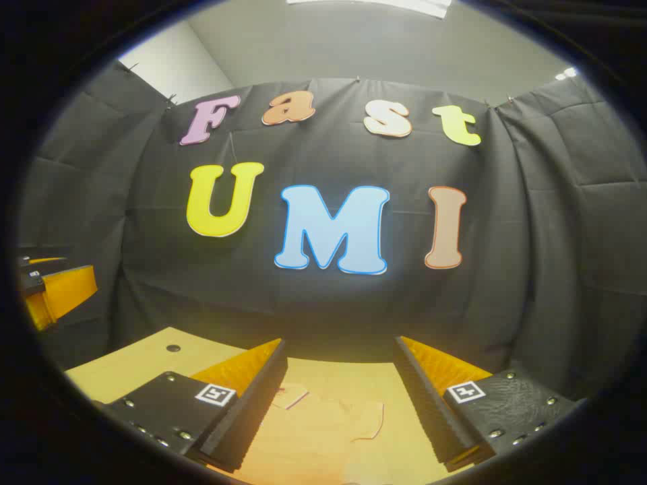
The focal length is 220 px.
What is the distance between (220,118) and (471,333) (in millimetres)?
994

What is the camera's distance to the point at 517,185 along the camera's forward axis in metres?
0.366

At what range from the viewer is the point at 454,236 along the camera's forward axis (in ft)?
1.448

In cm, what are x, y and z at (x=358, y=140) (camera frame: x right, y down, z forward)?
(7.5, -26.1, 43.0)

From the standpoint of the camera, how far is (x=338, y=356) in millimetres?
535

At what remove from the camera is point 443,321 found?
47.6 cm

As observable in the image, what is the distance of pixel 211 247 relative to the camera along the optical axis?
53.7 cm

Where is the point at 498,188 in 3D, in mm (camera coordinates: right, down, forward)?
(426, -158, 386)

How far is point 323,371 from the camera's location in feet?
1.571

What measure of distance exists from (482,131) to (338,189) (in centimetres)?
44.3

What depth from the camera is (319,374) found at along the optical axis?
462 mm

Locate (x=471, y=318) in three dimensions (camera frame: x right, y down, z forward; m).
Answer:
(0.401, 0.237, 0.452)

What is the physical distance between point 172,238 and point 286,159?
1.436ft

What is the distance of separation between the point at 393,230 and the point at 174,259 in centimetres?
64.3

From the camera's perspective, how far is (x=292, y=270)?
0.509 m

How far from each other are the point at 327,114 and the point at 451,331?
2.329 ft

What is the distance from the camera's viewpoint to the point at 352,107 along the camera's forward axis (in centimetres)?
41.1

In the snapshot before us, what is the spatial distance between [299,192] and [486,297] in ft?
1.874
